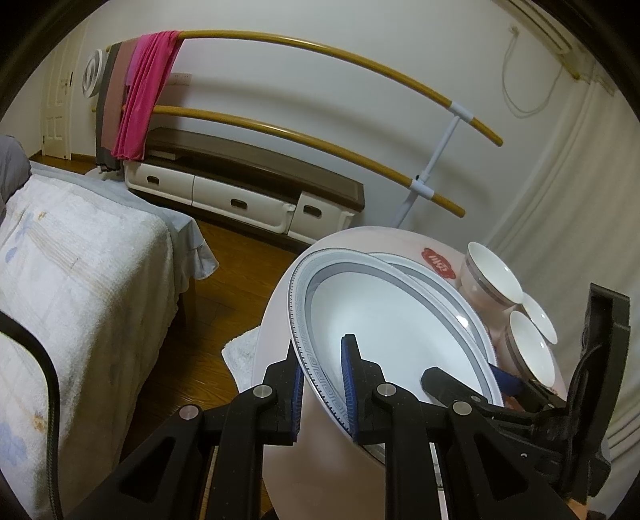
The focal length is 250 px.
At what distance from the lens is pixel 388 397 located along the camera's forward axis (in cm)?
7.8

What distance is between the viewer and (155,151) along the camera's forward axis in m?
0.99

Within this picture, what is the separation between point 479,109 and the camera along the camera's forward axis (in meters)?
0.92

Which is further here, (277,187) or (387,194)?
(387,194)

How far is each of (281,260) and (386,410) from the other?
1.25m

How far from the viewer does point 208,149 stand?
106.5cm

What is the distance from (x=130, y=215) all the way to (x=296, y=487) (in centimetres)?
62.8

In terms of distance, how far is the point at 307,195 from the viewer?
3.647 ft

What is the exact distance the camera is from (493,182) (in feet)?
3.83

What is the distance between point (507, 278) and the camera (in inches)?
12.80

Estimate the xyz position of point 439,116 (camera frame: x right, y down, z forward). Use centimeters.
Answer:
(60.6, -85.2, 100.6)

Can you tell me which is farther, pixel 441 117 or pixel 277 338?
pixel 441 117

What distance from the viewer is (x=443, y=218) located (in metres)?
1.40

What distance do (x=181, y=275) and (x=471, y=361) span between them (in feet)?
2.33

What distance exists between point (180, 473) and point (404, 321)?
192 mm

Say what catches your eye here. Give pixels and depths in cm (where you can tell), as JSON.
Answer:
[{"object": "round pinkish table", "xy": [280, 459], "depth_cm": 13.1}, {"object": "low cabinet", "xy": [248, 187], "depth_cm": 110.4}, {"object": "bed", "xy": [72, 279]}, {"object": "pink cloth", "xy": [144, 95]}]

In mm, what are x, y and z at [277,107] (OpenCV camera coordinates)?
(-231, -902, 1086)

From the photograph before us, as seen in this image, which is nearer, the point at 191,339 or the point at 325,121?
the point at 191,339
